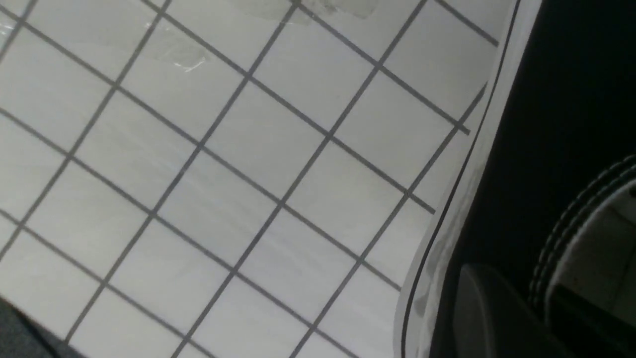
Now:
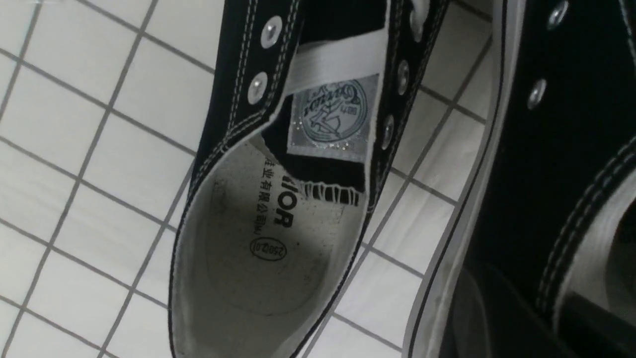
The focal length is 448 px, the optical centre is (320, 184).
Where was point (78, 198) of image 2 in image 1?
[276, 218]
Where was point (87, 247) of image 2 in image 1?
[275, 269]
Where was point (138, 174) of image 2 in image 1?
[343, 201]
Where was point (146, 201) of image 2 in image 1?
[346, 228]
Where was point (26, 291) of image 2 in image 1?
[199, 308]
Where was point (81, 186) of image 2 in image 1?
[282, 205]
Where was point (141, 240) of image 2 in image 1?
[332, 268]
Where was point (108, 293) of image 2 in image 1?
[287, 319]
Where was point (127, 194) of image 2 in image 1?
[327, 219]
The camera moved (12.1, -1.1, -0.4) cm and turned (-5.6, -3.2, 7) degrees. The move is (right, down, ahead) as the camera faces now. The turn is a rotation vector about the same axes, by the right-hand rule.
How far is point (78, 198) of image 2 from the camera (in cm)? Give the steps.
In image 1: (276, 218)
Lens distortion: small
Without the rotation = (276, 218) rotated by (5.6, 3.2, -7) degrees = (303, 178)
Parallax in x = 303 − 78 = 225 px
Pixels from centre = 303 − 320 = -17 px
Depth = (focal length × move right − pixels from centre × move ahead) / parallax = (448 × 12.1 − (-17) × (-0.4)) / 225 = (5420.8 − 6.8) / 225 = 5414 / 225 = 24.1 cm
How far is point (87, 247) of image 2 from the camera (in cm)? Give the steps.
In image 1: (275, 269)
Lens distortion: small
Without the rotation = (275, 269) rotated by (5.6, 3.2, -7) degrees = (308, 227)
Parallax in x = 308 − 87 = 221 px
Pixels from centre = 308 − 320 = -12 px
Depth = (focal length × move right − pixels from centre × move ahead) / parallax = (448 × 12.1 − (-12) × (-0.4)) / 221 = (5420.8 − 4.8) / 221 = 5416 / 221 = 24.5 cm
